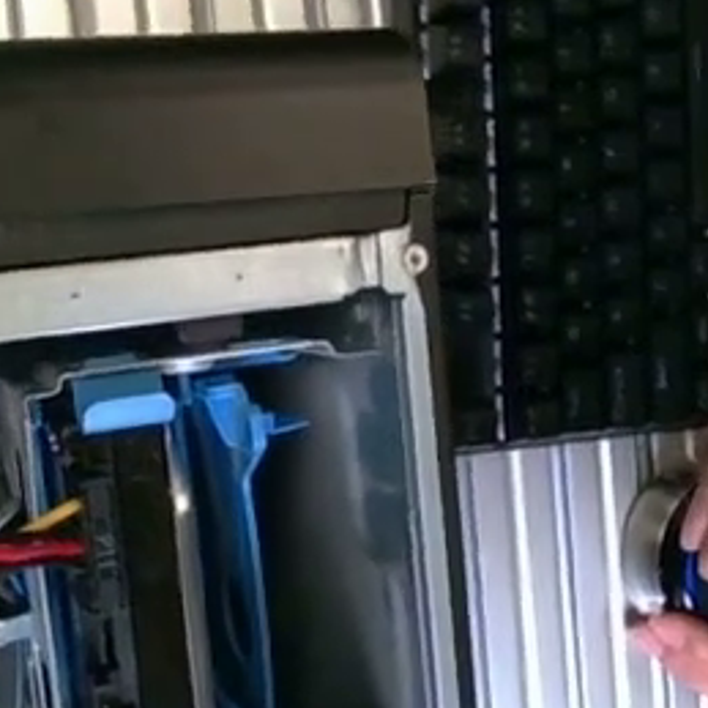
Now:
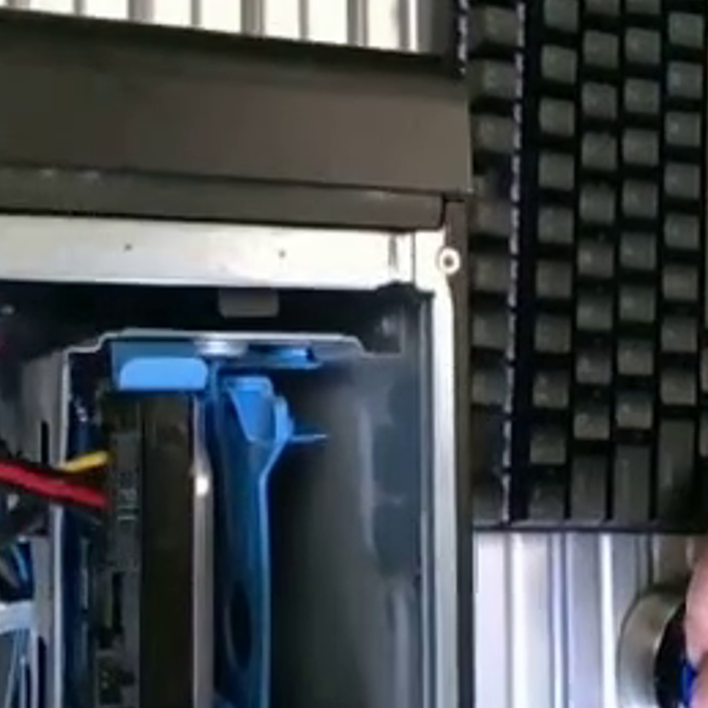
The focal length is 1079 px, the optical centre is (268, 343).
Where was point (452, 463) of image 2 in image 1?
[434, 456]
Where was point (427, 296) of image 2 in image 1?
[397, 297]
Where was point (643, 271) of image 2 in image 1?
[626, 172]
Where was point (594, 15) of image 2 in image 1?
out of view
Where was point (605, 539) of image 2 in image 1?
[603, 442]
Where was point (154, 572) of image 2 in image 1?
[143, 604]
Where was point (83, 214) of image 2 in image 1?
[23, 265]
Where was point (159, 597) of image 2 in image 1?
[151, 627]
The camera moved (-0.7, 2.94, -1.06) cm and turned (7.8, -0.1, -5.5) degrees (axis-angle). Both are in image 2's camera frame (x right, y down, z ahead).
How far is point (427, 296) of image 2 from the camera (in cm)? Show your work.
In image 1: (397, 297)
Lens distortion: small
With the camera's turn undone = (397, 297) rotated by (-7.8, 0.1, 5.5) degrees = (396, 457)
Disparity in y = 457 − 296 = 161 px
Pixels from centre = 457 − 343 = 114 px
Depth = (focal length × move down − pixels from centre × move ahead) / disparity = (1079 × 2.94 − 114 × (-1.06)) / 161 = (3172.26 − (-120.84)) / 161 = 3293.1 / 161 = 20.5 cm
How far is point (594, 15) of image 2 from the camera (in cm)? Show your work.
In image 1: out of view, so can't triangulate
Depth by eye ≈ 38.7 cm
